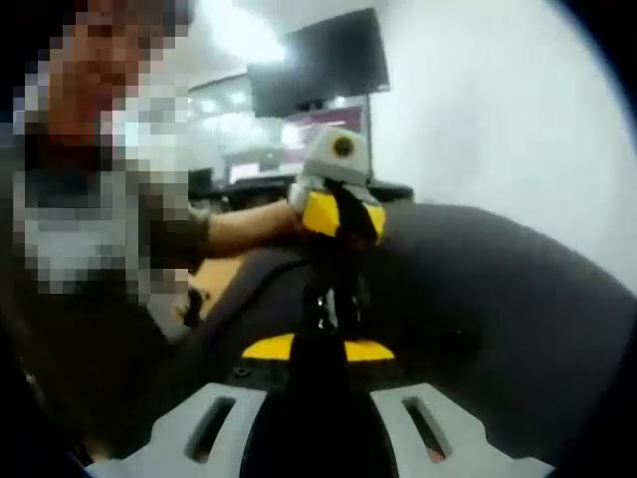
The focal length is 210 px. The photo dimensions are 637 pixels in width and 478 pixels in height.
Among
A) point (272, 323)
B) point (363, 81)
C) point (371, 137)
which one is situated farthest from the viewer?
point (371, 137)

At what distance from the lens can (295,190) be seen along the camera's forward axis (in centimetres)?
19.6

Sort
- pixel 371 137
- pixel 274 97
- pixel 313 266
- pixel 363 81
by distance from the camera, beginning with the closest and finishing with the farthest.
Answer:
pixel 313 266
pixel 363 81
pixel 274 97
pixel 371 137

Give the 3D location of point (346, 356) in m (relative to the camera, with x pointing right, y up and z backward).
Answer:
(0.012, -0.052, -0.084)

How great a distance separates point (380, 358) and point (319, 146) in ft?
0.709

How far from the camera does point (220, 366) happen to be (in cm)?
10.7

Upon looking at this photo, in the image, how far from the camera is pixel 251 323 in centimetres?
15.2

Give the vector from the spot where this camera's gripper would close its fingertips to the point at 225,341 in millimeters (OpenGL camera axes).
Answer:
(-80, -18, -3)

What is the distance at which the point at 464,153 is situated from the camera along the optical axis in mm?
674

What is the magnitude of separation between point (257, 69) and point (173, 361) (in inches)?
44.14

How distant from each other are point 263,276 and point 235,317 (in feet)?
0.241

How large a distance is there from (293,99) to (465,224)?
77.1cm

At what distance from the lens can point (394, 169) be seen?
1.592 m

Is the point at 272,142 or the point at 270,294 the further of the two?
the point at 272,142

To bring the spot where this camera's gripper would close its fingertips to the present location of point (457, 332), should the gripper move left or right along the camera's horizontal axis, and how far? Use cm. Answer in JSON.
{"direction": "right", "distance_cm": 9.1}

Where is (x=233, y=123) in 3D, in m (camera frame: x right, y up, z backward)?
(-1.123, 1.518, -2.281)

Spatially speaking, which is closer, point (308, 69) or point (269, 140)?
point (308, 69)

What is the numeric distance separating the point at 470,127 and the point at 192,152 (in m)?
2.954

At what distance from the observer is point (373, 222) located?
6.44 inches

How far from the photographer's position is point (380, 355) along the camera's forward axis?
0.084 meters

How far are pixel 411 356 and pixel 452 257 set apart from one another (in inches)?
7.53

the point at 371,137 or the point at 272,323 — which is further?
the point at 371,137

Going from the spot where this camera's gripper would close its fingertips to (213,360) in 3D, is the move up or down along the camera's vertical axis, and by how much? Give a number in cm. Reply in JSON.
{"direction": "down", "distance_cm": 2.5}

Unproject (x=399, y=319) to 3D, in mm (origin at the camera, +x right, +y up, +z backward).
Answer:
(62, -61, -147)

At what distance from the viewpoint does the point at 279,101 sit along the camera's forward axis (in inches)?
29.90

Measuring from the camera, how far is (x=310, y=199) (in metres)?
0.163

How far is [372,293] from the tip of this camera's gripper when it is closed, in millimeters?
72
